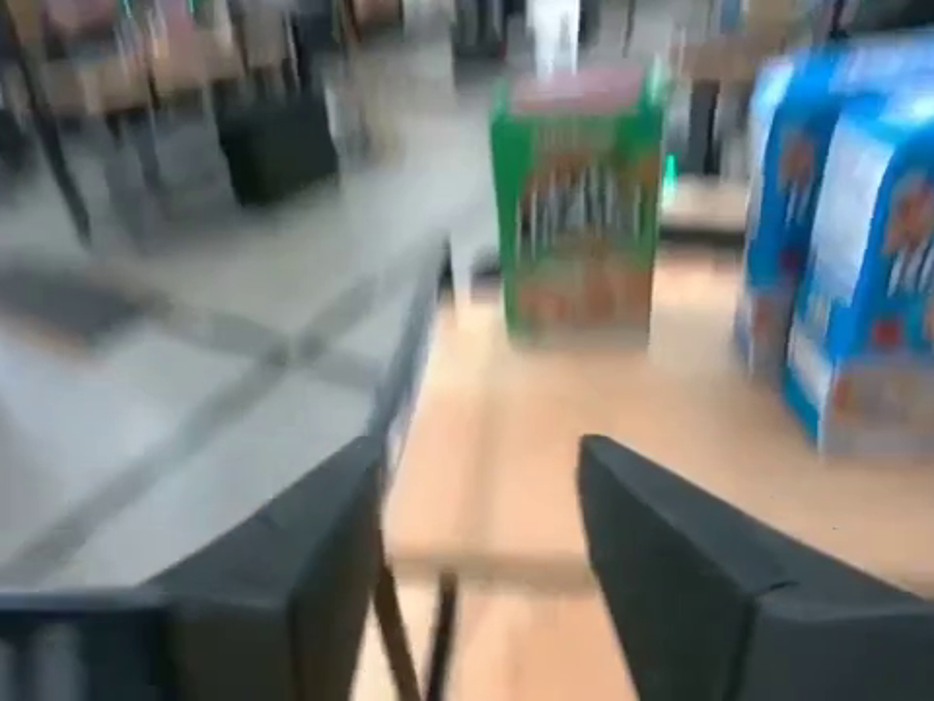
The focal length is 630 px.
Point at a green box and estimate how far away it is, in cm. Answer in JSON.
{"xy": [578, 205], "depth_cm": 28.9}
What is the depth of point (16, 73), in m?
3.19
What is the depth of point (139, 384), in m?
2.21
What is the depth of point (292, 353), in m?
2.25
